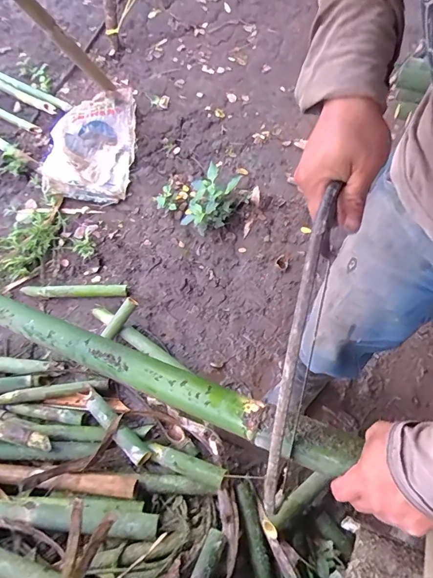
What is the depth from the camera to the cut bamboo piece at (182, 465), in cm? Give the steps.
Edges: (147, 445), (224, 477)
Real span parallel to the image plane ≈ 20.5 cm
Span in the image = √((224 - 147)² + (477 - 445)²) = 83 px
Focal length ≈ 390 px
Distance = focal length · real span / span in the image = 390 · 20.5 / 83 = 96.3 cm
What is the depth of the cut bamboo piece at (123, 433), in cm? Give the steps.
Edges: (88, 393), (146, 460)
Real span parallel to the image plane ≈ 22.9 cm
Span in the image = √((146 - 88)² + (460 - 393)²) = 89 px
Distance = focal length · real span / span in the image = 390 · 22.9 / 89 = 100.3 cm
